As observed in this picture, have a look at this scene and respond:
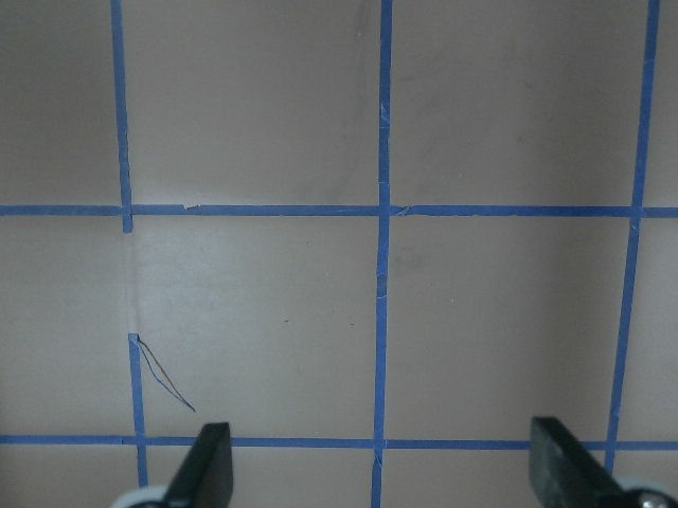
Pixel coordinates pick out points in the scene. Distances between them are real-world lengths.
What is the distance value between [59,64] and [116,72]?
5.2 cm

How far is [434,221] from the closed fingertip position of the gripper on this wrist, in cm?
33.0

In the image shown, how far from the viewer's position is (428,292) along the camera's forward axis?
0.480 m

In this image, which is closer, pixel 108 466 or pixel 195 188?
pixel 195 188

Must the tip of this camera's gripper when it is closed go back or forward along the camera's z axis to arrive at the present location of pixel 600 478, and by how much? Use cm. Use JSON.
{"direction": "back", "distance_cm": 4.9}

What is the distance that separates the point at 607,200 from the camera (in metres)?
0.463

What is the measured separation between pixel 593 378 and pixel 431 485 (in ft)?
0.649

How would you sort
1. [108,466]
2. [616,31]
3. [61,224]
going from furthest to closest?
[108,466] > [61,224] > [616,31]

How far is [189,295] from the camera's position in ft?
1.586

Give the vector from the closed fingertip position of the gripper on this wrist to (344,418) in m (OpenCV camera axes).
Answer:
(-0.008, 0.110, 0.342)

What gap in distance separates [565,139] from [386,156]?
0.543ft

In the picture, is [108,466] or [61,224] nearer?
[61,224]

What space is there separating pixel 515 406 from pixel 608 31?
365 mm

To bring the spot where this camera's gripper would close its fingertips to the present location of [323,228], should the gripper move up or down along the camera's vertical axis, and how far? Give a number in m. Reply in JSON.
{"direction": "up", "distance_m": 0.083}

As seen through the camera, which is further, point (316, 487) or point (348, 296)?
point (316, 487)

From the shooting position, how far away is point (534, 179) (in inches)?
18.14

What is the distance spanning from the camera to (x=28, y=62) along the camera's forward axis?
0.449 meters

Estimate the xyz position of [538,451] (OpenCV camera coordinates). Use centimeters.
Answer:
(5.6, 5.6, 13.9)

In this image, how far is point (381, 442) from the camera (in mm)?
506

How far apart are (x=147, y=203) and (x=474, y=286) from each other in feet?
1.059

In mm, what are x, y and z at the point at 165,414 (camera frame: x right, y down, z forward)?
(-180, 164, 504)

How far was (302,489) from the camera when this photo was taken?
0.516 m

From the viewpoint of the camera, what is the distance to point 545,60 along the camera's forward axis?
0.444 meters

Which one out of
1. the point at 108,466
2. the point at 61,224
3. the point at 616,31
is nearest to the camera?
the point at 616,31

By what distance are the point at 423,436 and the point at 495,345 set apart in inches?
4.70

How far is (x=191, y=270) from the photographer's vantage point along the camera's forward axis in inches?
18.87

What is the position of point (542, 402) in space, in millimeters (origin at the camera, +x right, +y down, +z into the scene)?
(204, 150, 497)
